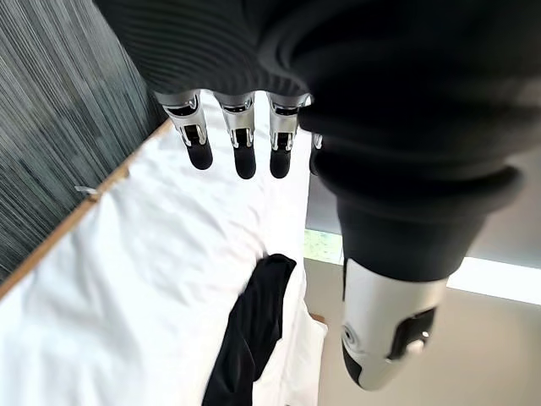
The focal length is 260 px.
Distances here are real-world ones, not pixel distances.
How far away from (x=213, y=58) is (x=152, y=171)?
0.418m

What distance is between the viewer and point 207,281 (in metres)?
0.382

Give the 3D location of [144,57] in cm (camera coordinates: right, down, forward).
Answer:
(-3.7, -4.6, 7.5)

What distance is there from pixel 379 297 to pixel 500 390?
1.990 metres

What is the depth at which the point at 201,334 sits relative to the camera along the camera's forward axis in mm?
352

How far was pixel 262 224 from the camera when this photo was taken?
53.5 centimetres

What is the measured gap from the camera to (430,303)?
0.227 feet

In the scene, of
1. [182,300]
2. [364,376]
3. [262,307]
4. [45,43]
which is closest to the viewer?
[364,376]

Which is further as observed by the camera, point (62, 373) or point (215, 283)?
point (215, 283)

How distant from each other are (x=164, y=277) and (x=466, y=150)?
0.364 meters

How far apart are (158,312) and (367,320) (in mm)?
317

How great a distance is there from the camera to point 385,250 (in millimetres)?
64

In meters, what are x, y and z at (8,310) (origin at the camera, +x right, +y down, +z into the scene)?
(-0.303, 0.105, 0.295)

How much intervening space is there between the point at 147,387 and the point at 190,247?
0.173 metres

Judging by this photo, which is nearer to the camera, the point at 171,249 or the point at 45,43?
the point at 171,249

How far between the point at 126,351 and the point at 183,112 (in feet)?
0.952

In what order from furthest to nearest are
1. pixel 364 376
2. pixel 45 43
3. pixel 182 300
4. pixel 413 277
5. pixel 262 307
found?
pixel 45 43
pixel 262 307
pixel 182 300
pixel 364 376
pixel 413 277

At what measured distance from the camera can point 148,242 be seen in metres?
0.367

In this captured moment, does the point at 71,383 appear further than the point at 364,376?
Yes

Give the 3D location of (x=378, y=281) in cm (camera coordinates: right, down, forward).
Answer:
(2.7, 1.6, 6.9)

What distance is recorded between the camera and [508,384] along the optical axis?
4.682 ft

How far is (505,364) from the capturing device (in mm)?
1500

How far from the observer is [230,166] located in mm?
510
